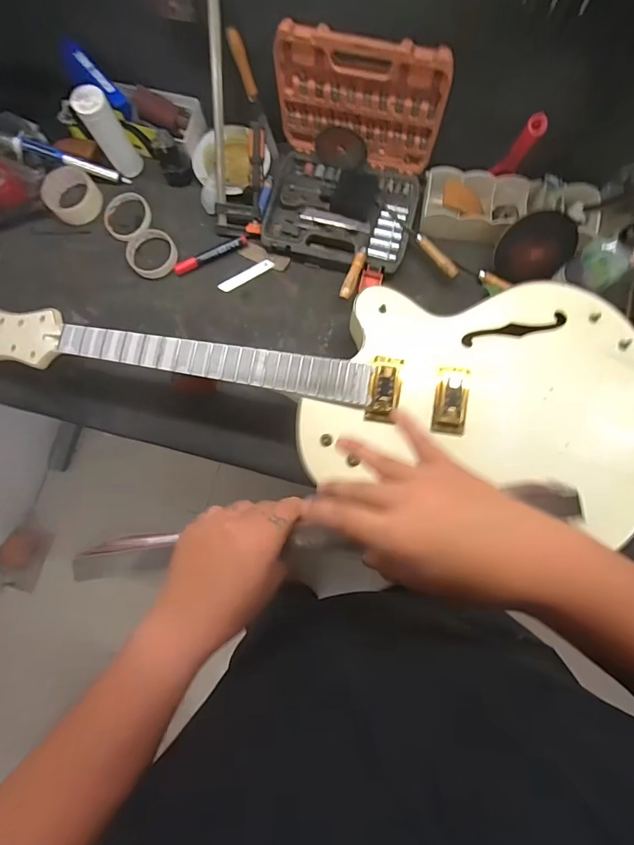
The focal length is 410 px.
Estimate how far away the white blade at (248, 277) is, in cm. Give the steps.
Endpoints: (220, 290), (273, 261)
Physical size ≈ 10.7 cm
Size in the image = √((273 − 220)² + (290 − 261)²) = 60 px
Distance = focal length × physical size / size in the image = 410 × 10.7 / 60 = 73.1 cm
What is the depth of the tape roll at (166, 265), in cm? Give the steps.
Endpoints: (125, 254), (178, 254)
Physical size ≈ 9.4 cm
Size in the image = 178 − 125 = 53 px
Distance = focal length × physical size / size in the image = 410 × 9.4 / 53 = 72.7 cm
